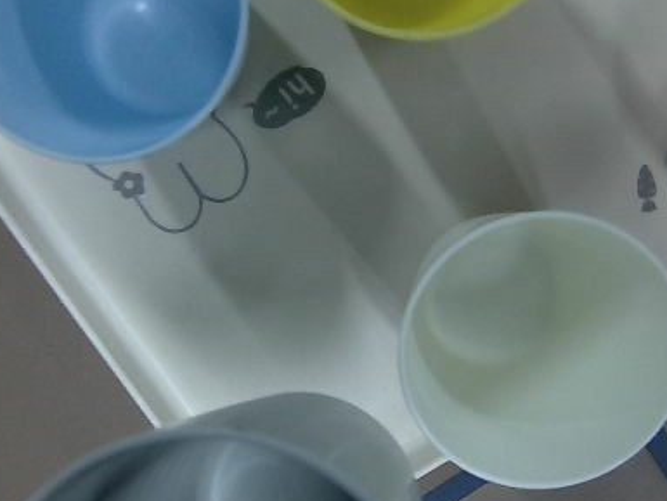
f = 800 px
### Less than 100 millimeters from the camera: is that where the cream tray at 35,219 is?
No.

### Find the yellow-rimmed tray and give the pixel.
Yellow-rimmed tray not found.

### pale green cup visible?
Yes.

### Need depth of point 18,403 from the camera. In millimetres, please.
~286 millimeters.

